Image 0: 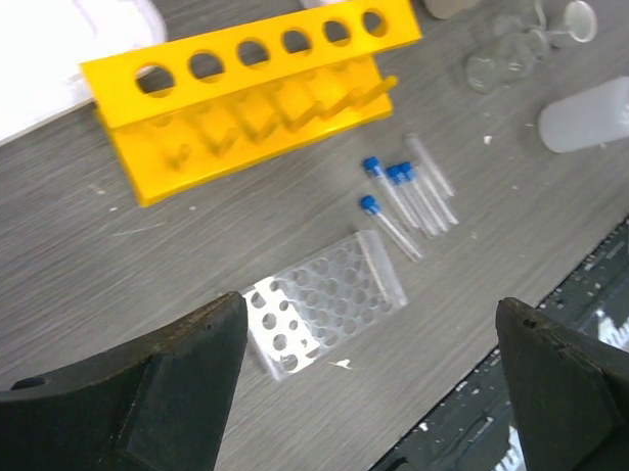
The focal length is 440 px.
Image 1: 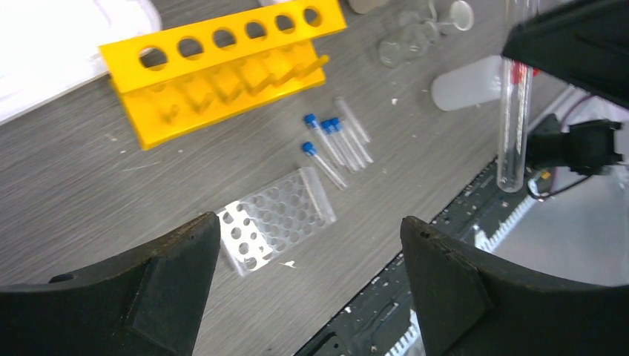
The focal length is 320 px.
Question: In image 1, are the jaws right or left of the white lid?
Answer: Right

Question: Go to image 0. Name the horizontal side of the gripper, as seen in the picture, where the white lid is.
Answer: Left

